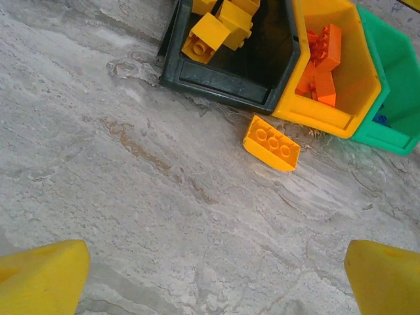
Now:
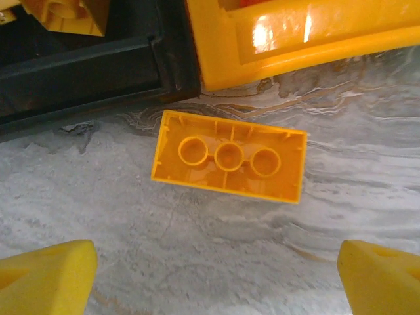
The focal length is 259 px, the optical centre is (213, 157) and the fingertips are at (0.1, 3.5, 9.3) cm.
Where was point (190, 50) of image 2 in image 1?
[278, 98]
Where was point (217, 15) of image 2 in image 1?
[292, 93]
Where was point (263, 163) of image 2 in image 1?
[283, 152]
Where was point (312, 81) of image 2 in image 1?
[296, 134]
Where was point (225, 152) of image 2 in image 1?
[271, 141]
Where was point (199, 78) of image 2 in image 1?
[275, 109]
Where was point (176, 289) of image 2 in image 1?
[232, 195]
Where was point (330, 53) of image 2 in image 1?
[314, 123]
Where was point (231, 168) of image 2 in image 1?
[274, 147]
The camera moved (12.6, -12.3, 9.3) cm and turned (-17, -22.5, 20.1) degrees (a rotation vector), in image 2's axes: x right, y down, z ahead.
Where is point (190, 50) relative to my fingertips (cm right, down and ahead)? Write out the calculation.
Same point in image 1: (278, 98)
Lens distortion: small
Without the rotation = (278, 98) rotated by (17, 22.5, -20.1) degrees = (372, -63)
Shift in x = 372 − 190 = 182 px
Pixels from centre = 372 − 213 = 159 px
Depth = (focal length × move right − pixels from centre × move ahead) ÷ shift = (259 × 12.6 − 159 × 9.3) ÷ 182 = (3263.4 − 1478.7) ÷ 182 = 1784.7 ÷ 182 = 9.8 cm
Right of the camera = (x − centre x) × depth ÷ focal length = (190 − 213) × 9.8 ÷ 259 = -0.9 cm
Down from the camera = (y − centre y) × depth ÷ focal length = (50 − 157) × 9.8 ÷ 259 = -4.0 cm
Offset = (right, down, depth) − fingertips = (-0.9, -4.0, 9.8) − (0.1, 3.5, 9.3) = (-1.0, -7.5, 0.5) cm
Is that point where the fingertips would close? no
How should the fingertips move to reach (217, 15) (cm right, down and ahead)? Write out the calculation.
Same point in image 1: (292, 93)
Lens distortion: small
Without the rotation = (292, 93) rotated by (17, 22.5, -20.1) degrees = (393, -83)
Shift in x = 393 − 217 = 176 px
Pixels from centre = 393 − 213 = 180 px
Depth = (focal length × move right − pixels from centre × move ahead) ÷ shift = (259 × 12.6 − 180 × 9.3) ÷ 176 = (3263.4 − 1674) ÷ 176 = 1589.4 ÷ 176 = 9.0 cm
Right of the camera = (x − centre x) × depth ÷ focal length = (217 − 213) × 9.0 ÷ 259 = 0.1 cm
Down from the camera = (y − centre y) × depth ÷ focal length = (15 − 157) × 9.0 ÷ 259 = -4.9 cm
Offset = (right, down, depth) − fingertips = (0.1, -4.9, 9.0) − (0.1, 3.5, 9.3) = (0.0, -8.4, -0.3) cm
Is that point where the fingertips would close? no
